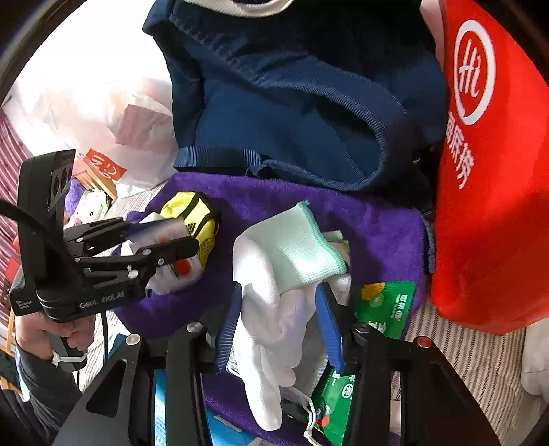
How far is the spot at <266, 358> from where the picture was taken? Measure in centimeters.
10.5cm
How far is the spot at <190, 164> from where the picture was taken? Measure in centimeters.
24.3cm
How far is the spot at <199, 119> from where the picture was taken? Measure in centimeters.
27.9cm
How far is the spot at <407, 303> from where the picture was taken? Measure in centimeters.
11.7cm
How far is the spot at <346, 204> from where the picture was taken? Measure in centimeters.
17.8cm
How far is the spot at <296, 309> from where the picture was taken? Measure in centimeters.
12.3cm
